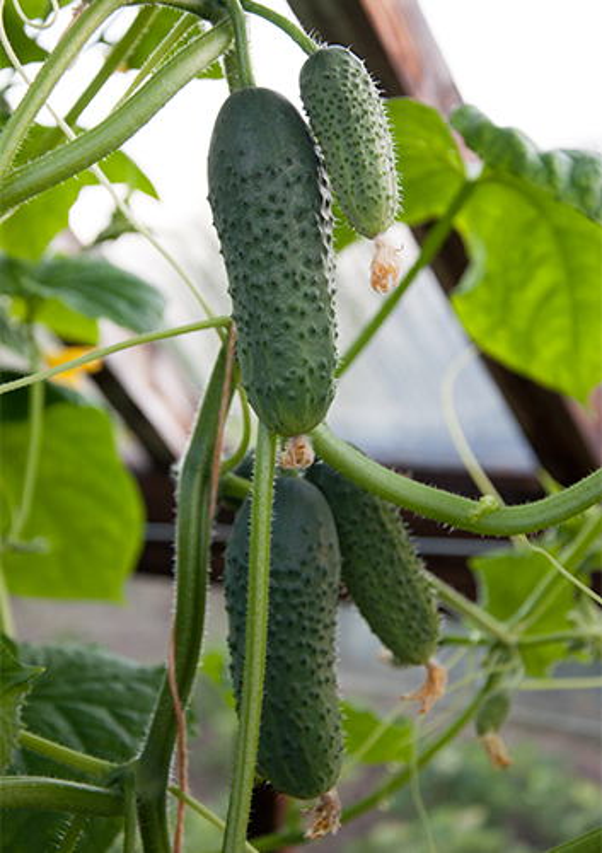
Range to the cucumber leaf @ (423, 159)?
57.3 centimeters
Could you figure out which of the large dark green cucumber @ (277, 255) and the green stem @ (410, 275) is farther away?
the green stem
How much distance separates the camera from the surface at (573, 125)?
73.6 centimeters
What's the camera's distance to the surface at (532, 420)?
79.0 centimeters
